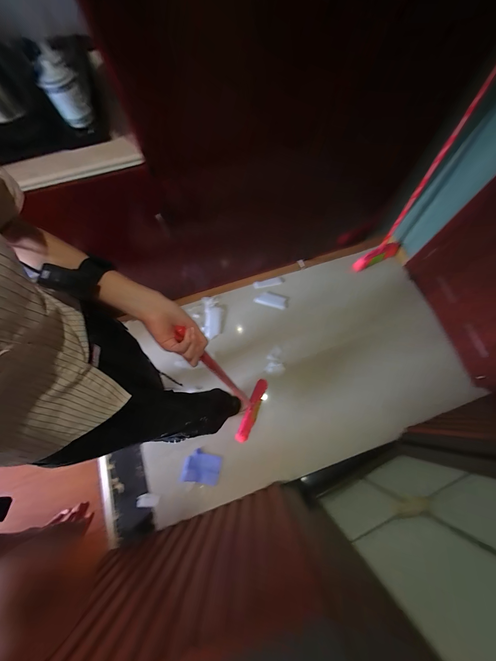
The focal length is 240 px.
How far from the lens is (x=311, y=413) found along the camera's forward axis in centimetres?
145.2

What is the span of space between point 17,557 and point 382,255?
2.53 m

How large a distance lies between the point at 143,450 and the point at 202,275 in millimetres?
1053

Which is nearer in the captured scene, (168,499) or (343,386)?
(168,499)

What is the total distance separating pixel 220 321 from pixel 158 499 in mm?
1014

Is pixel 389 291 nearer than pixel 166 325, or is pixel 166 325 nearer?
pixel 166 325

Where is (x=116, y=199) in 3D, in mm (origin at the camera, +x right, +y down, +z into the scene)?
(-658, -653, 1178)

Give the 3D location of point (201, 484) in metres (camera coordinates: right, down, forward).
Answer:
(-0.236, 0.791, 1.208)

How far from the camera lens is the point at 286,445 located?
1332 millimetres

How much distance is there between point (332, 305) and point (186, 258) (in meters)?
0.95

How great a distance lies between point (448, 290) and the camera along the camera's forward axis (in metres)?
1.36

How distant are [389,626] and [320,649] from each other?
138mm

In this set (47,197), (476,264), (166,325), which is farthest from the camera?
(476,264)

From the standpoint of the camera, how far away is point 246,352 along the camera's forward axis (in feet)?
4.84

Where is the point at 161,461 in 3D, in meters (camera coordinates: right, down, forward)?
(-0.458, 0.692, 1.249)

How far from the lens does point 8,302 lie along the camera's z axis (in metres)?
0.20

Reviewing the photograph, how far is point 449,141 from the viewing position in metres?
1.09

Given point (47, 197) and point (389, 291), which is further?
point (389, 291)

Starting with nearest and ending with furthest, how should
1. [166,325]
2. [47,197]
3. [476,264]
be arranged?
[166,325]
[47,197]
[476,264]

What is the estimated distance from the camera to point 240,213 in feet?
3.52

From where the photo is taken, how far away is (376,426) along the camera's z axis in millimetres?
1333

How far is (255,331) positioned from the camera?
154.6cm

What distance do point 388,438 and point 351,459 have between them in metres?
0.24
